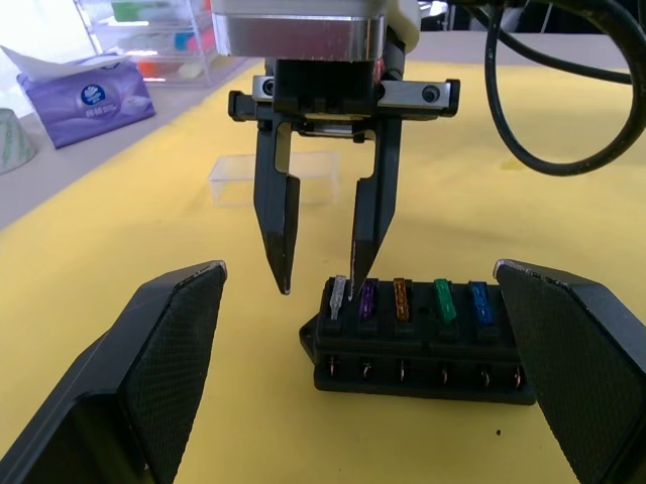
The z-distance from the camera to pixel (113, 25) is 52 cm.
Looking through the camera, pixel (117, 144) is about 42 cm away.
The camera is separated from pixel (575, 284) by 8 cm.
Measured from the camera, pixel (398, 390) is 17 cm away.
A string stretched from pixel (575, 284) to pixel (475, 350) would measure 9 cm.
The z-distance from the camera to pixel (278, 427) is 16 cm.
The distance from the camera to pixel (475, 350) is 15 cm.
